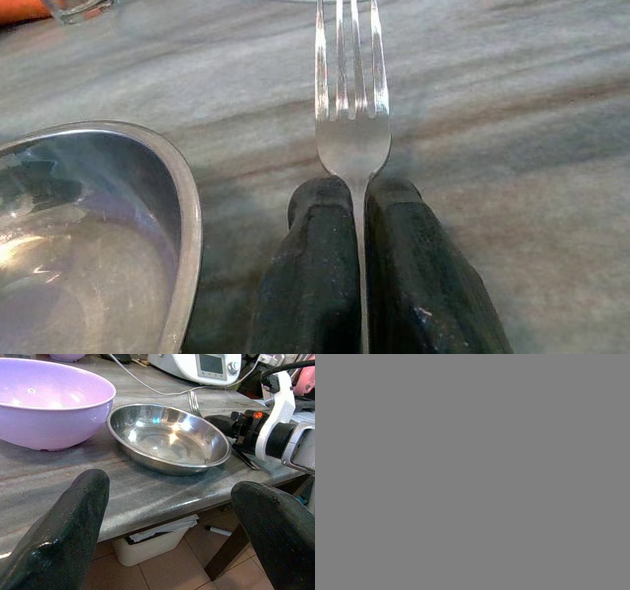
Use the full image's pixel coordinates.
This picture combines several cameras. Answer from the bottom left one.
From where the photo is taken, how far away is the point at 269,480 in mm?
281

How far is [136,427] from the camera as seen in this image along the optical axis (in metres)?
0.282

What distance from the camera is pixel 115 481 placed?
20.8 cm

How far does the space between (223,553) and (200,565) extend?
7.67 inches

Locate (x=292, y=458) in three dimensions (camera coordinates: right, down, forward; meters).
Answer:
(0.165, -0.019, 0.246)

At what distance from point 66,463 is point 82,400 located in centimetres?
9.8

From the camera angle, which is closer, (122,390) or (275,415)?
(275,415)

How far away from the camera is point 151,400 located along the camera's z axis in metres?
0.426

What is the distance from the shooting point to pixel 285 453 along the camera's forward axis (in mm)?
249

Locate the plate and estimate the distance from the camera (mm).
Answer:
(167, 437), 297 mm

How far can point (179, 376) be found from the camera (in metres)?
0.615

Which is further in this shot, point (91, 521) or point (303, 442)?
point (303, 442)

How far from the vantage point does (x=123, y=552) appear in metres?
0.772

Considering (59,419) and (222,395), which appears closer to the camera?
(59,419)

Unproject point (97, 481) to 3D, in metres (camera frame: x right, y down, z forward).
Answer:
(-0.026, 0.004, 0.087)

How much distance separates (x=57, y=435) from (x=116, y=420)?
87mm

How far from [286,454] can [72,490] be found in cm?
25.9

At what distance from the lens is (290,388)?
255 mm
